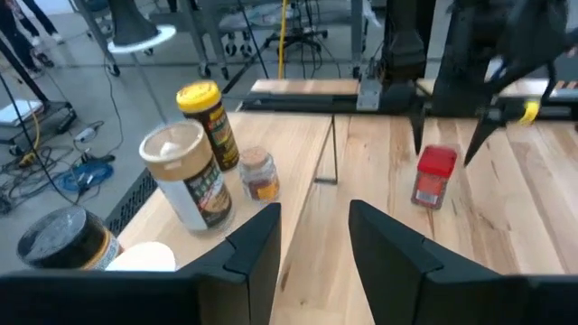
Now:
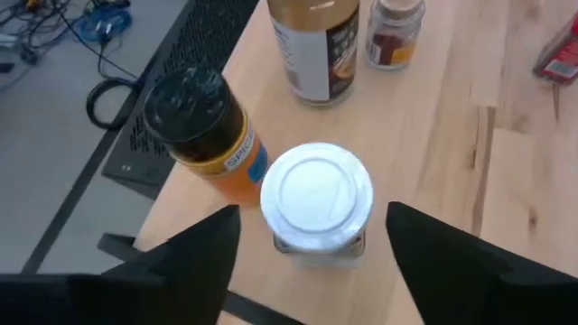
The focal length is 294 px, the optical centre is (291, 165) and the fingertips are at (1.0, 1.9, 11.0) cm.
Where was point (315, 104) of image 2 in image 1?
[199, 233]
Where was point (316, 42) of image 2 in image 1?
[180, 189]
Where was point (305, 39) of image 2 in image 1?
[174, 187]
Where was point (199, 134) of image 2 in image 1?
[53, 253]
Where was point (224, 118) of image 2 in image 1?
[79, 241]
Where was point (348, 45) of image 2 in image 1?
[208, 188]
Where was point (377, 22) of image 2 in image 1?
[244, 174]
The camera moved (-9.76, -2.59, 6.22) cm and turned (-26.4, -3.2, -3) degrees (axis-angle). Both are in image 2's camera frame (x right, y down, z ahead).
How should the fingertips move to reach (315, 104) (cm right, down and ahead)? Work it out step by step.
Same point in image 1: (199, 233)
Lens distortion: small
Without the rotation = (199, 233) rotated by (26.4, 3.2, 3) degrees = (217, 91)
Disparity in x = 217 - 315 = -98 px
Pixels from centre = 217 - 291 = -74 px
Depth = (focal length · move right - pixels from centre · move ahead) / disparity = (294 · (-9.76) - (-74) · 6.22) / (-98) = (-2869.44 - (-460.28)) / (-98) = -2409.16 / (-98) = 24.6 cm
Right of the camera = (x - centre x) · depth / focal length = (315 - 291) · 24.6 / 294 = 2.0 cm
Down from the camera = (y - centre y) · depth / focal length = (104 - 165) · 24.6 / 294 = -5.1 cm
Offset = (right, down, depth) - fingertips = (2.0, -5.1, 24.6) - (1.0, 1.9, 11.0) = (1.0, -7.0, 13.6) cm
Between the fingers? no
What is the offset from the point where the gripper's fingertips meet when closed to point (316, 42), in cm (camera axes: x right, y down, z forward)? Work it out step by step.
Same point in image 1: (180, 189)
Lens distortion: small
Without the rotation = (180, 189) rotated by (26.4, 3.2, 3) degrees = (194, 43)
Disparity in x = 194 - 316 = -122 px
Pixels from centre = 194 - 291 = -97 px
Depth = (focal length · move right - pixels from centre · move ahead) / disparity = (294 · (-9.76) - (-97) · 6.22) / (-122) = (-2869.44 - (-603.34)) / (-122) = -2266.1 / (-122) = 18.6 cm
Right of the camera = (x - centre x) · depth / focal length = (316 - 291) · 18.6 / 294 = 1.6 cm
Down from the camera = (y - centre y) · depth / focal length = (42 - 165) · 18.6 / 294 = -7.8 cm
Offset = (right, down, depth) - fingertips = (1.6, -7.8, 18.6) - (1.0, 1.9, 11.0) = (0.6, -9.7, 7.6) cm
Between the fingers? no
